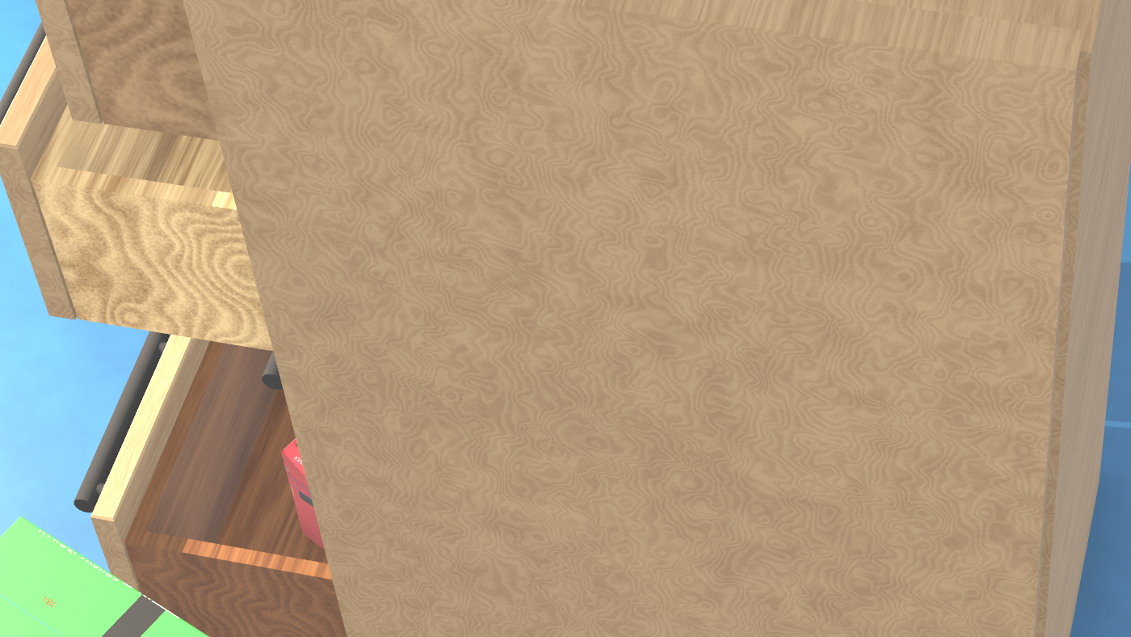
please estimate depth for point (630, 563)
[A] 122.9cm [B] 262.6cm
A

depth of point (173, 344)
[A] 621.6cm [B] 1295.7cm [C] 298.2cm [D] 143.0cm
D

Which is closest to the camera between point (117, 332) and point (868, 297)?
[A] point (868, 297) [B] point (117, 332)
A

Estimate how far from the lens point (250, 204) is.
[A] 175.4cm [B] 110.5cm
B

How far is point (652, 428) from where the picture was taken?
[A] 322.3cm [B] 115.0cm [C] 539.7cm [D] 192.5cm
B

What depth would a depth sensor at the camera report for point (730, 497)?
[A] 432.4cm [B] 225.1cm [C] 117.2cm
C

